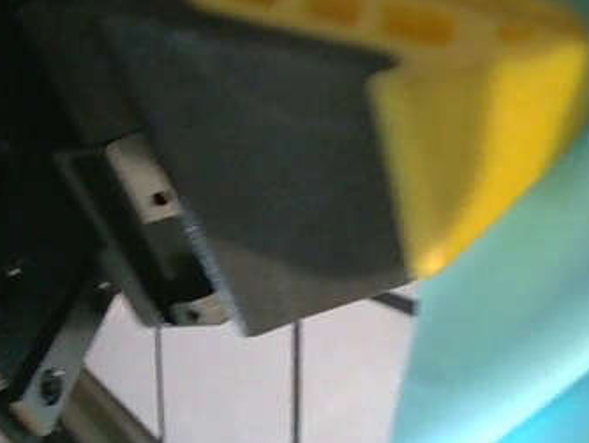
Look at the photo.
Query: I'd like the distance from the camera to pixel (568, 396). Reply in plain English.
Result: About 5 in.
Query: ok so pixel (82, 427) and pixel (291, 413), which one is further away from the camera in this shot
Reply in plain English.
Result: It's pixel (82, 427).
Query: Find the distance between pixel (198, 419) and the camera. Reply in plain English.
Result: Approximately 10 in.
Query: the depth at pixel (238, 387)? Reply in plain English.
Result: It's roughly 9 in from the lens.
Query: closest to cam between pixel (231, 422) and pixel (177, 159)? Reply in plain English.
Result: Pixel (177, 159) is in front.
